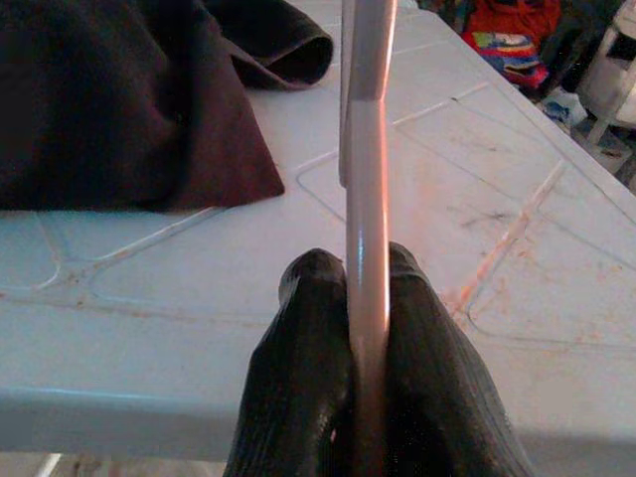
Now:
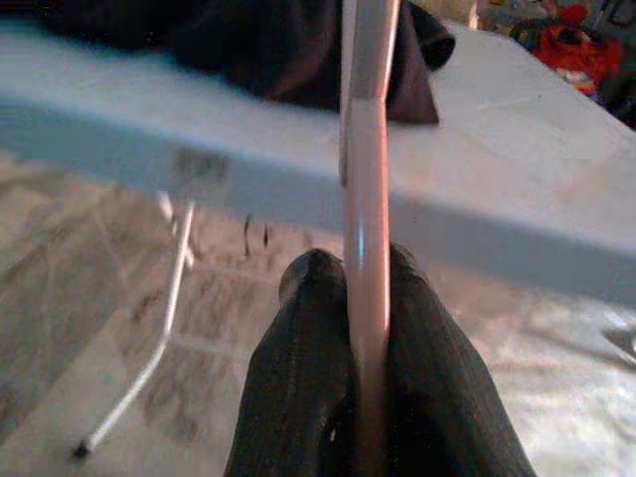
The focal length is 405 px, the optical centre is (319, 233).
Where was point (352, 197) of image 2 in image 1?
moved
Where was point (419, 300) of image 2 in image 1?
on the gripper
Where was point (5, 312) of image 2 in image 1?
out of view
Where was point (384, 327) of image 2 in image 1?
on the gripper
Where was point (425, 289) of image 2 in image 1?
on the gripper
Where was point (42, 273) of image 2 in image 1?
out of view
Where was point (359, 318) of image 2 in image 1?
on the gripper
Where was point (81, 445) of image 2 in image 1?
out of view
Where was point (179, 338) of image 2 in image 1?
hidden
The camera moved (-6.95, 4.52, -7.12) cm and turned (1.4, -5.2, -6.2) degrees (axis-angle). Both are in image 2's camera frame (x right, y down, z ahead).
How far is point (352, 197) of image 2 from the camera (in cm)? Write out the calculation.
Match in image 1: it moved, so can't triangulate
Depth ~ 7.2 cm
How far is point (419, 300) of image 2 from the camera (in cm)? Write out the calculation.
Match in image 1: it moves with the camera, so can't triangulate
Depth ~ 6.7 cm
